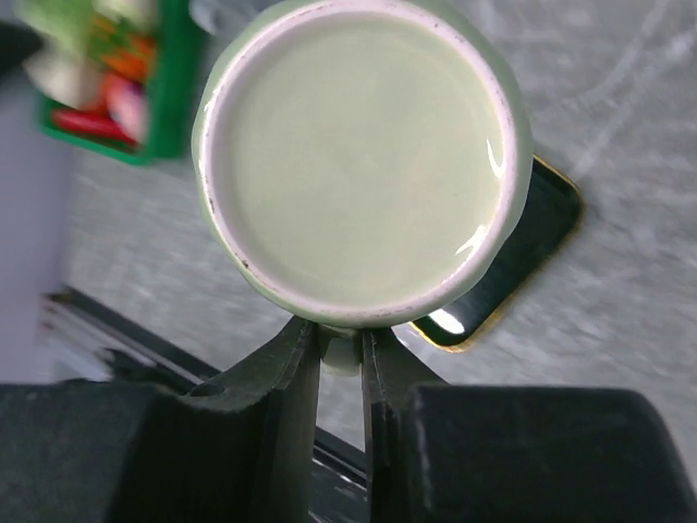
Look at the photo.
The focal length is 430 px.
- the point at x=622, y=209 depth estimate: 33.8 cm.
- Euclidean distance the point at x=622, y=209 to the point at x=183, y=223: 49.8 cm.
- direct distance the pale green mug at x=359, y=163–the point at x=653, y=328: 33.9 cm.
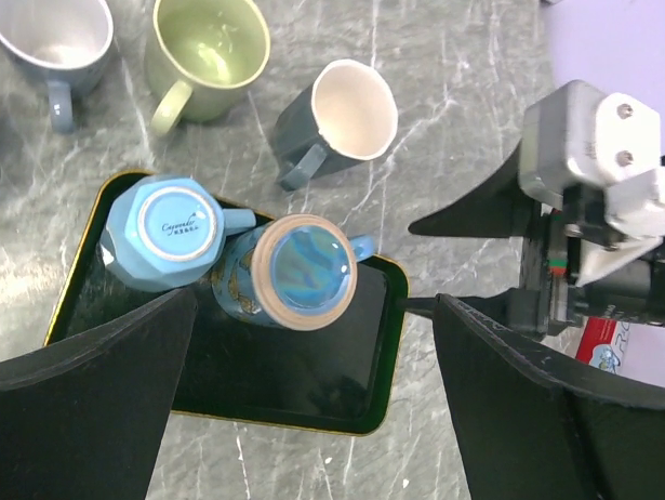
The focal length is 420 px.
- the black tray at x=308, y=387 depth estimate: 41.8 cm.
- Euclidean distance the black tray at x=308, y=387 to the pale blue faceted mug at x=168, y=231: 23.0 cm.
- direct distance the point at x=402, y=432–the point at x=0, y=351: 38.5 cm.
